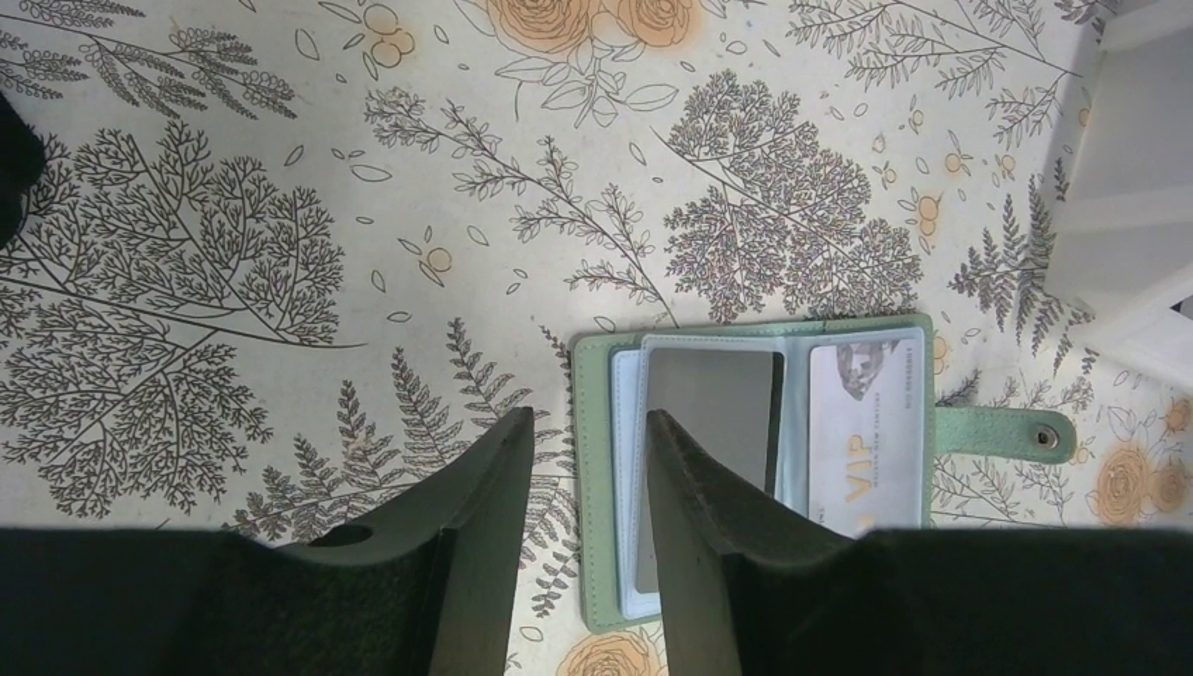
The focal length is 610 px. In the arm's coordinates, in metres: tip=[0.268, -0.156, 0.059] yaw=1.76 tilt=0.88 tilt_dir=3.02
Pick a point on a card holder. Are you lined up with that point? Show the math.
Card holder: pixel (792, 423)
Where the gripper would land if it went straight down: (535, 392)
Offset right in the image ≈ 0.095 m
Offset up in the image ≈ -0.014 m
Image right, in the arm's axes = (cos(yaw), sin(yaw)) = (cos(1.76), sin(1.76)) = (-0.188, 0.982)
Image up, in the arm's axes = (-sin(yaw), cos(yaw)) = (-0.982, -0.188)
Move = offset right × image right + offset up × image up = 0.095 × (-0.188, 0.982) + (-0.014) × (-0.982, -0.188) = (-0.004, 0.096) m
Goal = tip + move = (0.268, -0.156) + (-0.004, 0.096) = (0.264, -0.060) m
Distance to move = √((-0.004)² + 0.096²) = 0.096 m
Lined up (within 0.02 m)? 0.096 ≥ 0.02, so no
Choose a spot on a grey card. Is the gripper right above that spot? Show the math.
Grey card: pixel (711, 403)
Where the gripper would land if it went straight down: (535, 392)
Offset right in the image ≈ 0.061 m
Offset up in the image ≈ -0.006 m
Image right, in the arm's axes = (cos(yaw), sin(yaw)) = (cos(1.76), sin(1.76)) = (-0.188, 0.982)
Image up, in the arm's axes = (-sin(yaw), cos(yaw)) = (-0.982, -0.188)
Move = offset right × image right + offset up × image up = 0.061 × (-0.188, 0.982) + (-0.006) × (-0.982, -0.188) = (-0.006, 0.061) m
Goal = tip + move = (0.268, -0.156) + (-0.006, 0.061) = (0.262, -0.095) m
Distance to move = √((-0.006)² + 0.061²) = 0.061 m
Lined up (within 0.02 m)? 0.061 ≥ 0.02, so no
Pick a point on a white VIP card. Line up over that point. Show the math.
White VIP card: pixel (865, 435)
Where the gripper would land if it went straight down: (535, 392)
Offset right in the image ≈ 0.130 m
Offset up in the image ≈ -0.022 m
Image right, in the arm's axes = (cos(yaw), sin(yaw)) = (cos(1.76), sin(1.76)) = (-0.188, 0.982)
Image up, in the arm's axes = (-sin(yaw), cos(yaw)) = (-0.982, -0.188)
Move = offset right × image right + offset up × image up = 0.130 × (-0.188, 0.982) + (-0.022) × (-0.982, -0.188) = (-0.003, 0.132) m
Goal = tip + move = (0.268, -0.156) + (-0.003, 0.132) = (0.265, -0.024) m
Distance to move = √((-0.003)² + 0.132²) = 0.132 m
Lined up before moving (within 0.02 m)? 0.132 ≥ 0.02, so no
